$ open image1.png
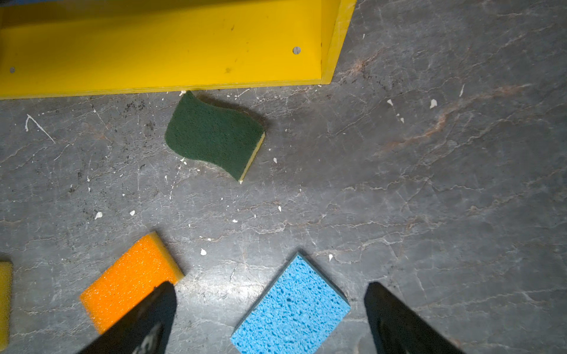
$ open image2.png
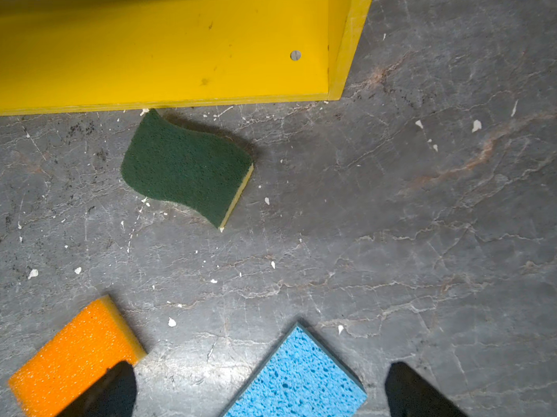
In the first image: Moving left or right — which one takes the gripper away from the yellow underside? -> right
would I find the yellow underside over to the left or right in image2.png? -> left
